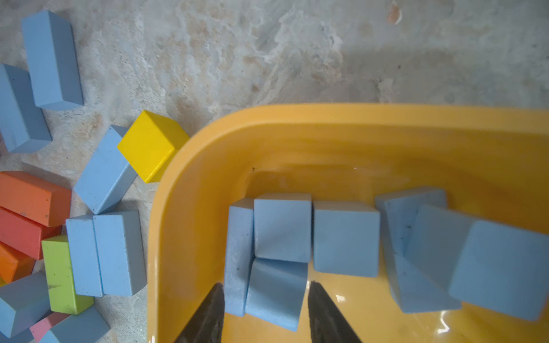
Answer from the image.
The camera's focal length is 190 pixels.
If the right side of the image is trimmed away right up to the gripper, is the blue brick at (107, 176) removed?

no

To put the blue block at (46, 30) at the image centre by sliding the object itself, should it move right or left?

right

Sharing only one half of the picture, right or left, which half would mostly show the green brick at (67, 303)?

left

